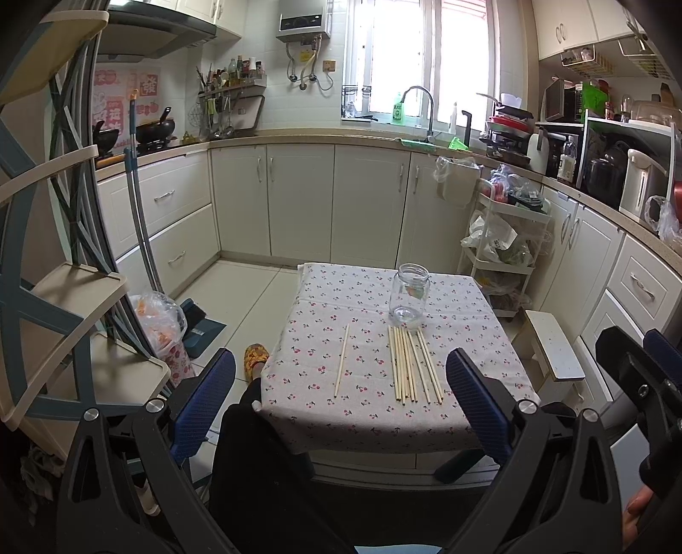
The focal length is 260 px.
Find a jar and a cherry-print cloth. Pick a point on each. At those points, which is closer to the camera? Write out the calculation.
Jar: at (410, 281), depth ≈ 53.3 cm
Cherry-print cloth: at (365, 418), depth ≈ 36.9 cm
Compare the depths: 36.9 < 53.3
Closer to the camera: cherry-print cloth
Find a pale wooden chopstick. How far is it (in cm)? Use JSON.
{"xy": [413, 345], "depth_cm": 51.9}
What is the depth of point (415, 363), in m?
0.479
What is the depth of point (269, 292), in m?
1.399
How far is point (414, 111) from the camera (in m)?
1.541
